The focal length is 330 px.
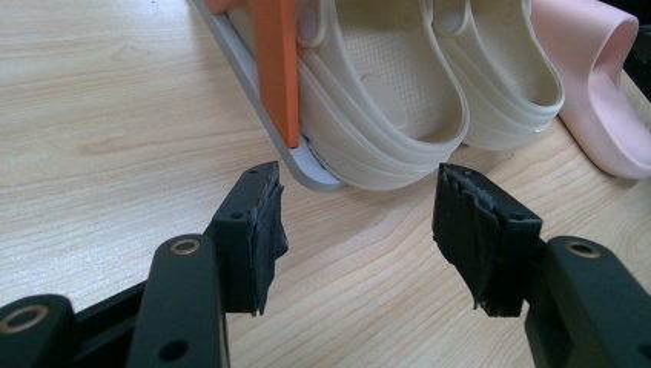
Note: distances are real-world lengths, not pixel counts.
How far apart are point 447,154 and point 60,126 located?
0.202 meters

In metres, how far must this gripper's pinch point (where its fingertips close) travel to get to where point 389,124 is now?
0.064

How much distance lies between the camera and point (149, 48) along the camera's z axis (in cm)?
20.5

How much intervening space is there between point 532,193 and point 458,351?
0.524ft

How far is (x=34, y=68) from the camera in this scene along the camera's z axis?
175mm

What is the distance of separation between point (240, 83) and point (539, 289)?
201mm

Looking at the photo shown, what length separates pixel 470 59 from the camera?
8.75 inches

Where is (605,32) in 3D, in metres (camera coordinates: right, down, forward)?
(0.269, -0.146, 0.319)

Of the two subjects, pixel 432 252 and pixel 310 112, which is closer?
pixel 310 112

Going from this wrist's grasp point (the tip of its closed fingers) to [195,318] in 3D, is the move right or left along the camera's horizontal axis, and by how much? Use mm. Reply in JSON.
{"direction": "left", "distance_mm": 31}

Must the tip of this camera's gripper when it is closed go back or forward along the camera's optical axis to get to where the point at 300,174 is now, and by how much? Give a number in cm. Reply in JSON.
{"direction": "forward", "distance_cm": 8.8}

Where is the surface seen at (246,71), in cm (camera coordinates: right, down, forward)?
(-5.0, -7.1, 21.0)

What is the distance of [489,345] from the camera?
0.687ft

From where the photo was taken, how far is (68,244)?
5.87 inches

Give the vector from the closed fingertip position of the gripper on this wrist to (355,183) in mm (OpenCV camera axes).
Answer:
(7, -3, 83)

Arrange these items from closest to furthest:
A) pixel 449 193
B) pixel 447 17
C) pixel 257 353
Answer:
1. pixel 449 193
2. pixel 257 353
3. pixel 447 17

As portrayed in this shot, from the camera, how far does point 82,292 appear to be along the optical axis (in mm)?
144

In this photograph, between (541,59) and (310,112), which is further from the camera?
(541,59)

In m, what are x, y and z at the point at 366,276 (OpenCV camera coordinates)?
(0.024, 0.055, 0.197)

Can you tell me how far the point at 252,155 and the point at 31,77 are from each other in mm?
119

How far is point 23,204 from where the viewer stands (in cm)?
14.9

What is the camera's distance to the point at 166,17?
0.717ft

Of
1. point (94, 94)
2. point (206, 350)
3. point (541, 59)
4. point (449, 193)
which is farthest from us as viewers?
point (541, 59)

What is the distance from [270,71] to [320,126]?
40 millimetres

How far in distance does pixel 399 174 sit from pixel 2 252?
18.5 centimetres

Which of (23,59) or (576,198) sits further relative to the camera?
(576,198)

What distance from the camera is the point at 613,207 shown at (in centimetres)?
32.3
